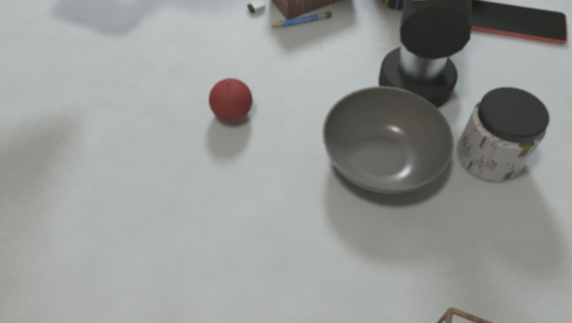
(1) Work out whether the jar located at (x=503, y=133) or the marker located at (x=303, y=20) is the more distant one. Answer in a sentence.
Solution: In terms of distance to the camera, between the jar located at (x=503, y=133) and the marker located at (x=303, y=20) the larger belongs to the marker.
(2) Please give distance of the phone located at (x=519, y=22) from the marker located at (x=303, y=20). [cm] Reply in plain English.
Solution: Straight-line distance, the phone located at (x=519, y=22) to the marker located at (x=303, y=20): 35.7 centimetres.
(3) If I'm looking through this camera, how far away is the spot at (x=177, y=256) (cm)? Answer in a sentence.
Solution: The depth at the spot at (x=177, y=256) is 58.6 centimetres.
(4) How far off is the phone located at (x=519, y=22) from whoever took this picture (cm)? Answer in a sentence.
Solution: From the look of it, the phone located at (x=519, y=22) is 78.9 centimetres from the camera.
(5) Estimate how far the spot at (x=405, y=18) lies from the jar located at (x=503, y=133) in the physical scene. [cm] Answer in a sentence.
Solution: The jar located at (x=503, y=133) and the spot at (x=405, y=18) sit about 17.8 centimetres from each other.
